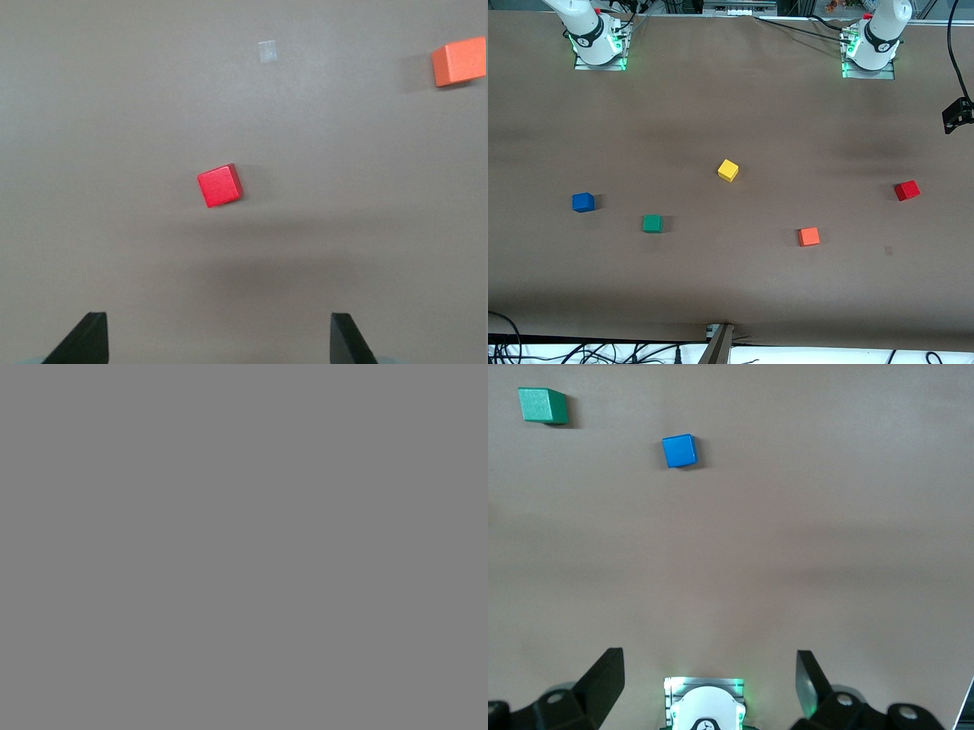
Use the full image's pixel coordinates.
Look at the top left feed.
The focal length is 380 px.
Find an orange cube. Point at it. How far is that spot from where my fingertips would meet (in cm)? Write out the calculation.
Where the fingertips would meet: at (220, 322), depth ≈ 16.4 cm
Orange cube: at (460, 62), depth ≈ 47.9 cm
Forward = object depth - fingertip depth = 47.9 - 16.4 = 31.5 cm
Right of the fingertips ≈ 28.7 cm
Down from the fingertips ≈ -21.1 cm
Distance = √(forward² + right² + down²) = √(31.5² + 28.7² + (-21.1)²) = 47.6 cm
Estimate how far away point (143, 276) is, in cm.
60.3
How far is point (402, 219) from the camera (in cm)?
54.9
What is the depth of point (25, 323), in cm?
63.6
